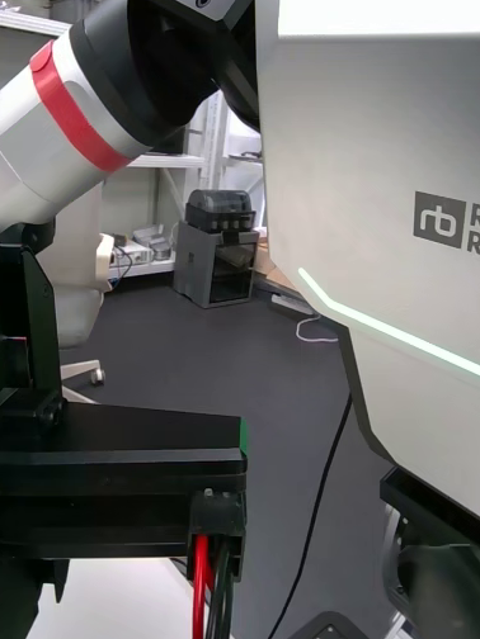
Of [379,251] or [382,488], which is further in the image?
[382,488]

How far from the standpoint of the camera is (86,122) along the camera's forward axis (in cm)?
33.5

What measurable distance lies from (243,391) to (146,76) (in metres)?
2.155

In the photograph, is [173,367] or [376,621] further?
[173,367]

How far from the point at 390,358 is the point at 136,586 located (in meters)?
0.374

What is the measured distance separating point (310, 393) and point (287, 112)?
2.363 metres

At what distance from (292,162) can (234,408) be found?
2.111 m

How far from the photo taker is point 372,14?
0.155 meters

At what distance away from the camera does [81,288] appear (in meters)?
1.766

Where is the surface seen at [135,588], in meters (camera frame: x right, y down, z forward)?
(-0.100, 0.258, 0.457)

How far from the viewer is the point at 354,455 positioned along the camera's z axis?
205.3 centimetres

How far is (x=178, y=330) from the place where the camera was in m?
2.968

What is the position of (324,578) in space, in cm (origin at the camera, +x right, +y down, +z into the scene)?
(25.1, 77.5, 145.2)

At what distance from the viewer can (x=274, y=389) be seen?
2.474 m

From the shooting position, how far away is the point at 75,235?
5.644ft

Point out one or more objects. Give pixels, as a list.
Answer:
- wire harness [207, 623]
- black plug [217, 520]

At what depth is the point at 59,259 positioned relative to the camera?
1.712 meters

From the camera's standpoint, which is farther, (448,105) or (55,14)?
(55,14)
